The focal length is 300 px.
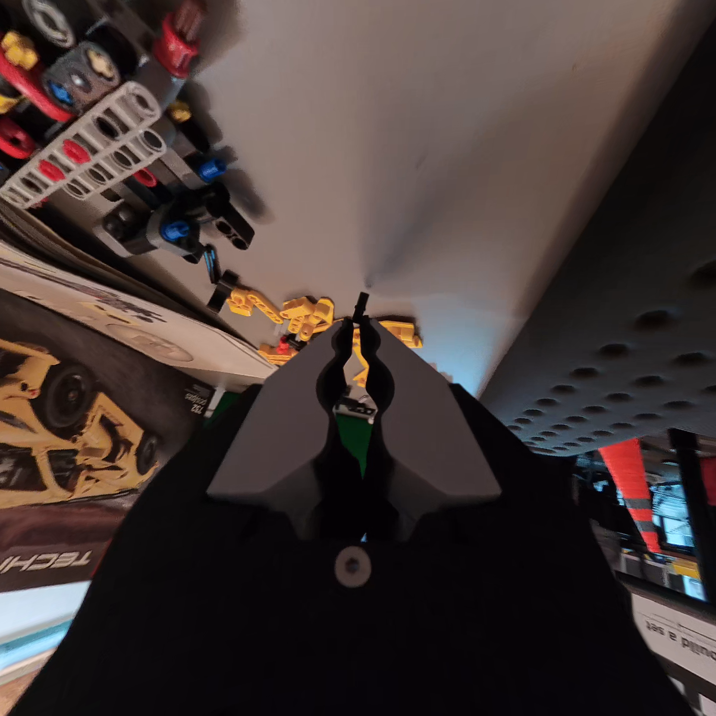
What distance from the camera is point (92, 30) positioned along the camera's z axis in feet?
0.203

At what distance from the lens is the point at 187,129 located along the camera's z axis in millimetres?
91

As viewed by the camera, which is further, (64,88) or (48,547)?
(48,547)

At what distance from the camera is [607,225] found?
0.083 metres

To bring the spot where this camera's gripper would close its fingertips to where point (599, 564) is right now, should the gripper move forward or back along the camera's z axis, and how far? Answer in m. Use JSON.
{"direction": "back", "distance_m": 0.099}

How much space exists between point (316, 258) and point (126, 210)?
0.249 feet

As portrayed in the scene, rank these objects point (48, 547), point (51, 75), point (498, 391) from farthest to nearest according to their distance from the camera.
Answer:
point (48, 547)
point (498, 391)
point (51, 75)

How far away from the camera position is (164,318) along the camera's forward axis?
0.236 metres

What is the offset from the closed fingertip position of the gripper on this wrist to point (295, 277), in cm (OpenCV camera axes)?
(-3.3, -2.8, 0.4)

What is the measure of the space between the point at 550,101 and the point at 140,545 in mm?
128

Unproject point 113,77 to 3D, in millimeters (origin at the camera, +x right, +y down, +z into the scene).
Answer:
(-53, -61, 65)

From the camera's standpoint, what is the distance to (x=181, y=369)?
417 mm

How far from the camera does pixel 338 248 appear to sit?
5.15 inches

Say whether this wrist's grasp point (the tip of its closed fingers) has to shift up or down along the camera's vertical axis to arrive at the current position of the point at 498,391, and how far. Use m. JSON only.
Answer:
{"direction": "down", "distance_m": 0.035}

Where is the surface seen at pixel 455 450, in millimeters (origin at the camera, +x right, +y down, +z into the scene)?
(24, 23, 75)

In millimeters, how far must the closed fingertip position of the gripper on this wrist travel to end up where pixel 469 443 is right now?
89

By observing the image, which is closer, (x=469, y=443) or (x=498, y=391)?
(x=469, y=443)

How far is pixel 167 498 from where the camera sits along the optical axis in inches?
2.51

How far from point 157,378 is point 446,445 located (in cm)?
43.4

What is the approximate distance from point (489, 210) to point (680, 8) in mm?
49

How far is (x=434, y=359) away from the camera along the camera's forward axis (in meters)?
0.208

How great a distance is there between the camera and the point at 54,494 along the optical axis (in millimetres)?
315

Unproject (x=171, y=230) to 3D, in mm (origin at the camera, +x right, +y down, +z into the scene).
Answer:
(-65, -44, 104)

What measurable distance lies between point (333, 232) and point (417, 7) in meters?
0.068

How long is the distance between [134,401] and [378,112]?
428mm

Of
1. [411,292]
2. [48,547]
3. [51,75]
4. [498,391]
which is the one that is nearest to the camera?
[51,75]
